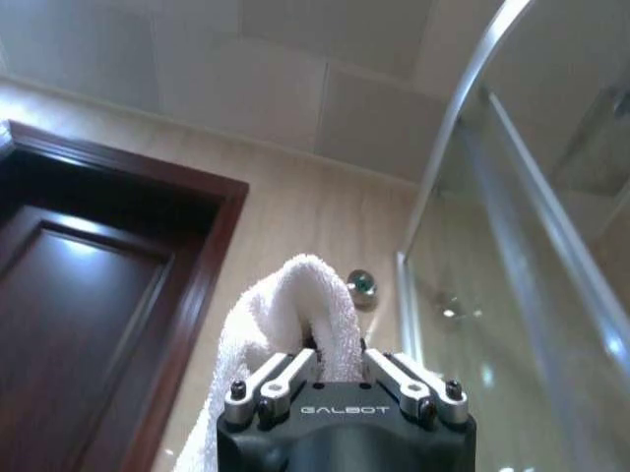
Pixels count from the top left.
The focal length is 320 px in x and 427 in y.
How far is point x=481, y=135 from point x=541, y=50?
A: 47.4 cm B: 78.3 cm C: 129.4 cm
A
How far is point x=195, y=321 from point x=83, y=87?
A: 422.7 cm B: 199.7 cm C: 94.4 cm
C
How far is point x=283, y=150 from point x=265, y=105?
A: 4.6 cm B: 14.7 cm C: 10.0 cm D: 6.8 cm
B
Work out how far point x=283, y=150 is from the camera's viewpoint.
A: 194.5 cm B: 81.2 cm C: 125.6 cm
C
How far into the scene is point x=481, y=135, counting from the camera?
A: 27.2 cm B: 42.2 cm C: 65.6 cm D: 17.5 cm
C
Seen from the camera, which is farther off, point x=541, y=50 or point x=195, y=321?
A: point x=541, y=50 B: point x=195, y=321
A
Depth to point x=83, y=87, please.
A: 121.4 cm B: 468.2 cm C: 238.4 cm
A
